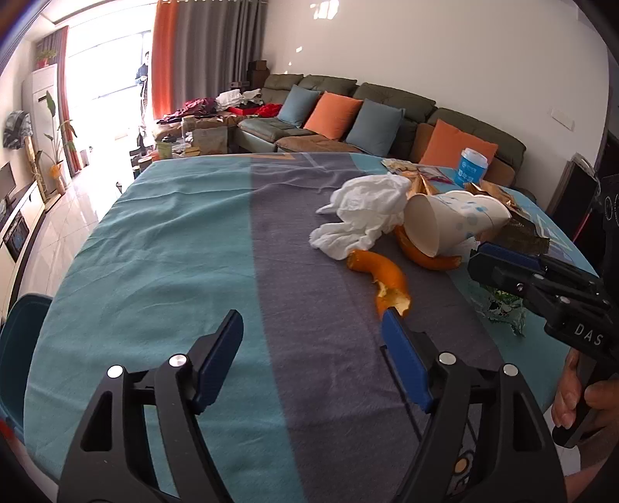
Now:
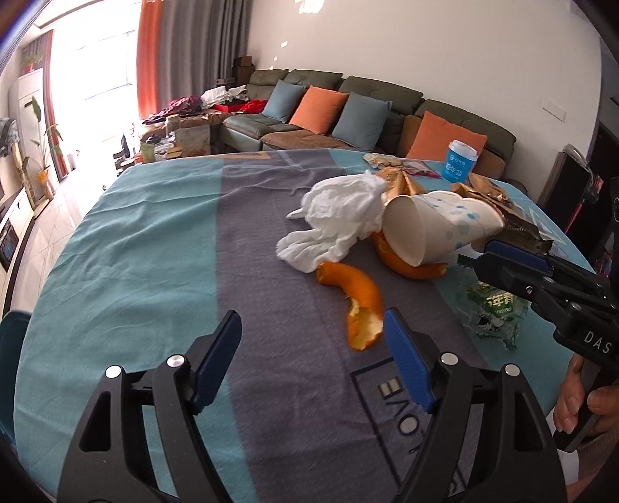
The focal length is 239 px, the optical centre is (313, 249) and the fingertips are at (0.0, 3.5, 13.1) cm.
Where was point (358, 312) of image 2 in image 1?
[385, 294]
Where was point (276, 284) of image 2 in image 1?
[310, 269]
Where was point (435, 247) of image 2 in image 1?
[447, 238]
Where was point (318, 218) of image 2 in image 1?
[350, 211]
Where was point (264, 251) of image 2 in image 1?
[297, 240]
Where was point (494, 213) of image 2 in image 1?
[502, 206]
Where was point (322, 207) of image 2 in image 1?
[355, 200]
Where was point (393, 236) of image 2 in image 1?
[412, 231]
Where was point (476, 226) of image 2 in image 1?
[483, 217]
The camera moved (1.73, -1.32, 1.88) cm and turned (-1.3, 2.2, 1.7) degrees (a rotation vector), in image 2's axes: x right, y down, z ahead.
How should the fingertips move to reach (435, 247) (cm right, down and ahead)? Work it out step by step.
In image 1: (447, 238)
Lens distortion: too large to triangulate
Estimated depth: about 14.3 cm
Right of the camera: about 8.0 cm
Down from the camera: about -0.1 cm
From the fingertips = (right, down, depth) - fingertips = (8.0, -0.1, 14.3) - (0.0, 3.5, 13.1) = (8.0, -3.6, 1.2) cm
Between the fingers? no
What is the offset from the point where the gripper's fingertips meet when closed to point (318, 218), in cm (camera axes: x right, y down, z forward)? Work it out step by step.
In image 1: (350, 211)
Lens distortion: small
Without the rotation = (350, 211) rotated by (1.3, -2.2, -1.7) degrees = (340, 205)
Shift in x = 340 - 318 = 22 px
Pixels from centre = 340 - 313 = 27 px
Depth = (focal length * move right - pixels from centre * move ahead) / shift = (239 * 1.73 - 27 * 1.88) / 22 = (413.47 - 50.76) / 22 = 362.71 / 22 = 16.5 cm
Right of the camera = (x - centre x) * depth / focal length = (318 - 313) * 16.5 / 239 = 0.3 cm
Down from the camera = (y - centre y) * depth / focal length = (218 - 249) * 16.5 / 239 = -2.1 cm
From the fingertips = (right, down, depth) - fingertips = (0.3, -2.1, 16.5) - (0.0, 3.5, 13.1) = (0.3, -5.6, 3.4) cm
Between the fingers? no
